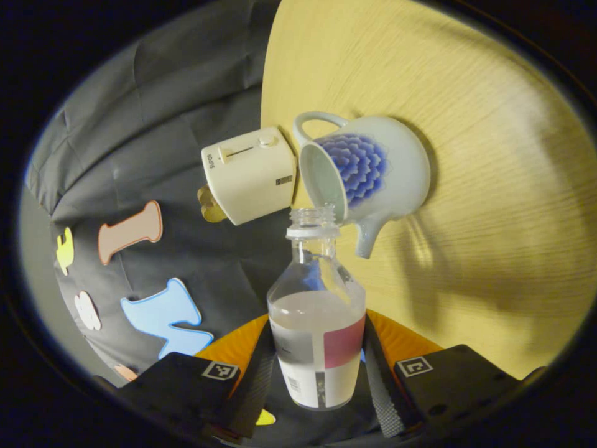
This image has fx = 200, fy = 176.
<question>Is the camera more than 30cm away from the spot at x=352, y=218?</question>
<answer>no</answer>
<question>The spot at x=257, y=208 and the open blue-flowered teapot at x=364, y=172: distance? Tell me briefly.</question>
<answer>Approximately 34.4cm.</answer>
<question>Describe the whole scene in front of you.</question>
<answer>A pale teapot with a blue flower design and no lid sits on a light wood-grain surface, next to a small cream toaster. A clear bottle of whitish liquid is between the gripper's fingers, with its open neck near the teapot. Dark cloth covers the area to the left, where several flat colored cutout shapes can be seen.</answer>
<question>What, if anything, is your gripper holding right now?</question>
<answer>I'm holding a clear plastic bottle with a whitish liquid inside.</answer>
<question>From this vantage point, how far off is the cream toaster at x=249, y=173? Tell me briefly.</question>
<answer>Roughly 31.1cm.</answer>
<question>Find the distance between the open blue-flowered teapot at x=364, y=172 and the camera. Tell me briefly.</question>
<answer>About 10.5cm.</answer>
